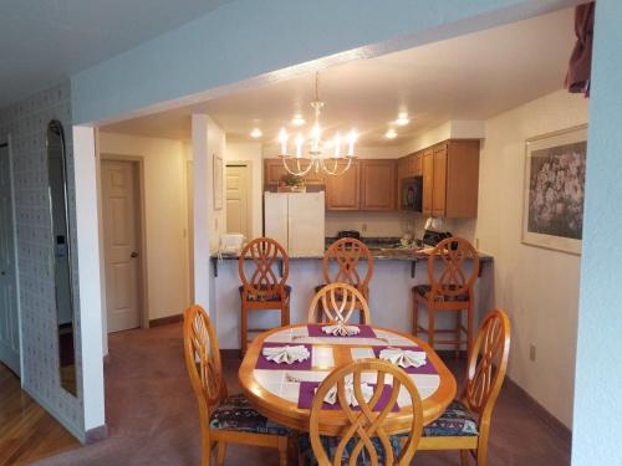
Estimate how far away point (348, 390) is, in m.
1.627
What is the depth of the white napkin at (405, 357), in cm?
198.9
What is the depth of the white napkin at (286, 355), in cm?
201.8
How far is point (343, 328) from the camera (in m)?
2.413
